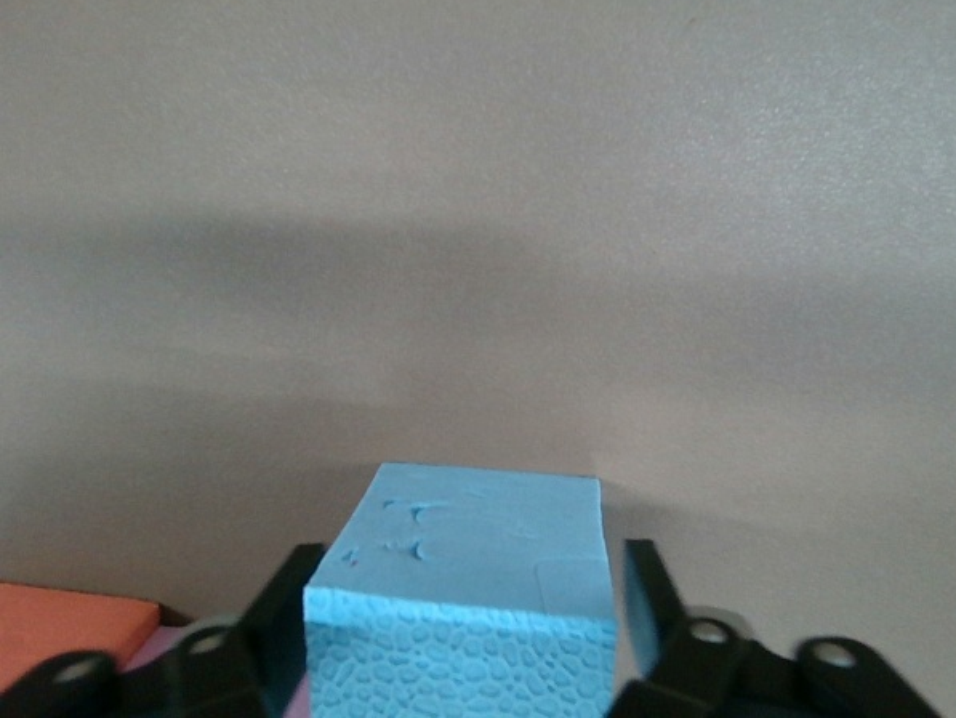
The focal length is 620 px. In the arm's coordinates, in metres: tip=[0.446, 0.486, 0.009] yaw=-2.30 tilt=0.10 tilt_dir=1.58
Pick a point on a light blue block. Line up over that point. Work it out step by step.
Light blue block: at (457, 588)
Going straight down, the gripper lands at: (475, 561)
Gap right in the image ≈ 0.003 m
Gap up in the image ≈ 0.022 m, ignoring height (the point only appears below the landing spot because of the viewpoint)
Image right, in the arm's axes = (cos(yaw), sin(yaw)) = (cos(-2.30), sin(-2.30)) = (-0.666, -0.746)
Image up, in the arm's axes = (-sin(yaw), cos(yaw)) = (0.746, -0.666)
Move = gap right · image right + gap up · image up = 0.003 · (-0.666, -0.746) + 0.022 · (0.746, -0.666) = (0.014, -0.017) m
New position = tip + move = (0.446, 0.486) + (0.014, -0.017) = (0.460, 0.469) m
Distance to move = √(0.014² + (-0.017)²) = 0.022 m
Lined up already (within 0.02 m)? 0.022 ≥ 0.02, so no
